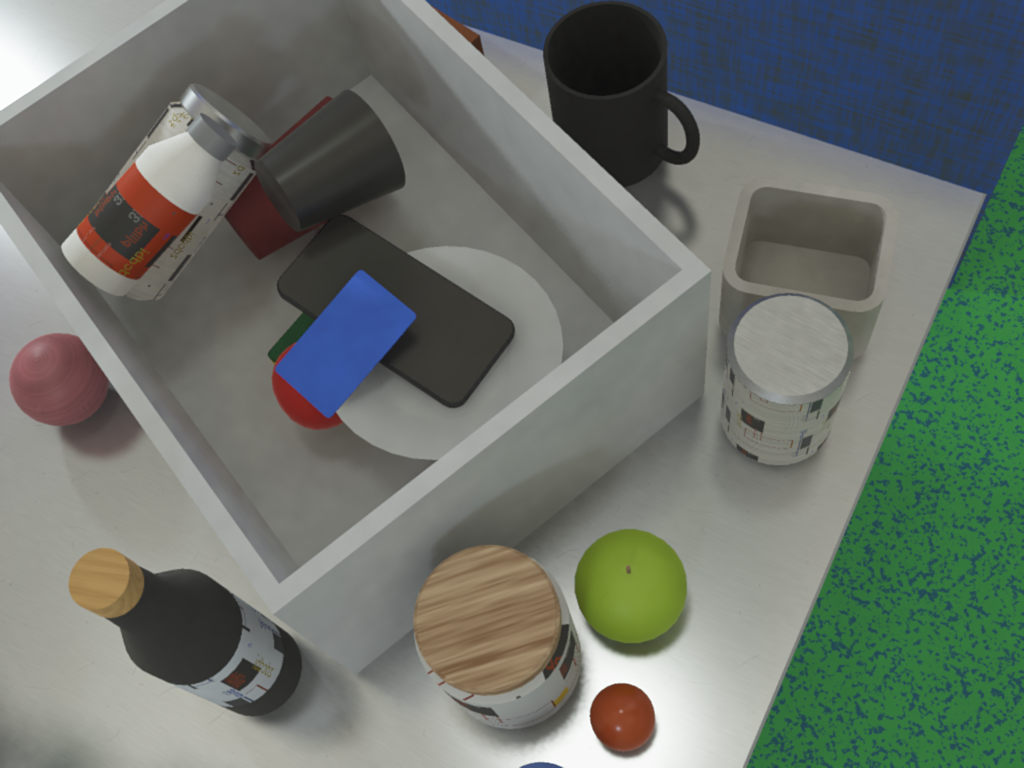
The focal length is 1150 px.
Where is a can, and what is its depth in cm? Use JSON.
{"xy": [784, 377], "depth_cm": 67.5}
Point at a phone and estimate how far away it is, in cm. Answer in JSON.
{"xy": [442, 309], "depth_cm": 75.3}
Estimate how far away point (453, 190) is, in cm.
88.8
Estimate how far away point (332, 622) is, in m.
0.654
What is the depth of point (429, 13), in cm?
74.5
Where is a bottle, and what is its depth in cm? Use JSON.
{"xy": [191, 632], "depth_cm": 60.4}
